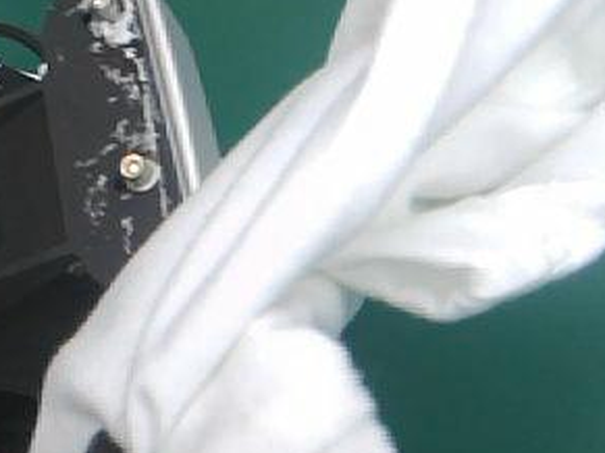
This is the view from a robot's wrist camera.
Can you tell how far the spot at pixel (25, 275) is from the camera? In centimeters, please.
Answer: 21.8 cm.
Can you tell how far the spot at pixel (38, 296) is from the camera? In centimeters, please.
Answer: 22.4 cm.
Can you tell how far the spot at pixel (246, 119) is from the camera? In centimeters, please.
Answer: 37.2 cm.
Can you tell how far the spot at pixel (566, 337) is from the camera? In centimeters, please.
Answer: 32.1 cm.
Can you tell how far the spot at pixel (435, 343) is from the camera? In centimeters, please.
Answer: 33.2 cm.
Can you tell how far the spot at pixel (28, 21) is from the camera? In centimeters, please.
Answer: 41.3 cm.
